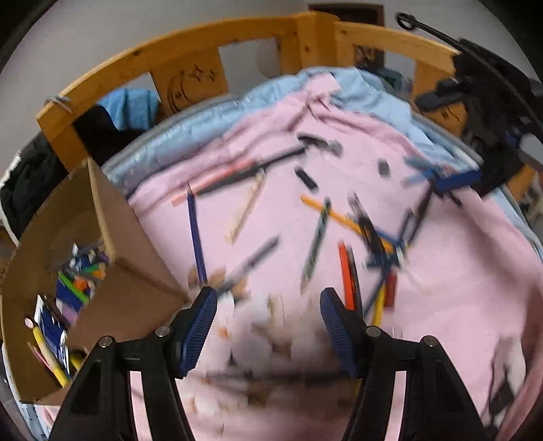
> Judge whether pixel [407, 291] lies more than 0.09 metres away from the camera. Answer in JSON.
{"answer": true}
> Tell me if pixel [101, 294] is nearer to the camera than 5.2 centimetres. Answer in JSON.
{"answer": false}
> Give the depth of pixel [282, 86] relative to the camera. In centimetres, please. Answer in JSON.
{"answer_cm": 34.6}
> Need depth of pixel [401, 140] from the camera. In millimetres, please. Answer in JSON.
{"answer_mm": 279}
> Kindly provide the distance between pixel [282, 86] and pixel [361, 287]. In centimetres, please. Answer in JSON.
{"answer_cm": 39.2}
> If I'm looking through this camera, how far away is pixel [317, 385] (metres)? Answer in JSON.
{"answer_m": 0.136}
